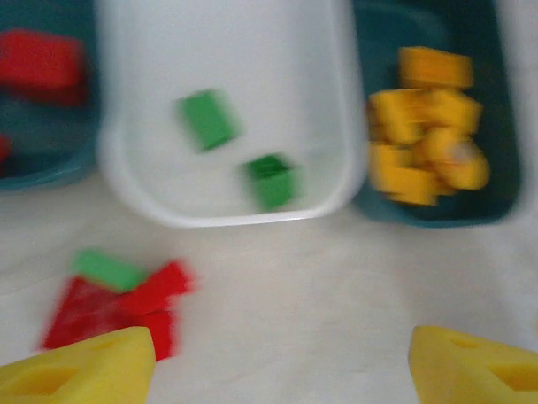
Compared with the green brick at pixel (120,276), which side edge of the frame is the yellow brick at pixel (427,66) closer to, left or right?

right

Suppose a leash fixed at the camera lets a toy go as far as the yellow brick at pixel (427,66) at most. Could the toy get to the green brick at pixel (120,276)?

yes

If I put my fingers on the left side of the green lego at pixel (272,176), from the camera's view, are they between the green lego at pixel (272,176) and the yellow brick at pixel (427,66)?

no

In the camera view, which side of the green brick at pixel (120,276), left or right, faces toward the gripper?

right

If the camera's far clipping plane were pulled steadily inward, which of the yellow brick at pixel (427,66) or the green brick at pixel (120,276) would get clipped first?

the yellow brick

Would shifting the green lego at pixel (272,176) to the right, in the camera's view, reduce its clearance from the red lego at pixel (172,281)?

no

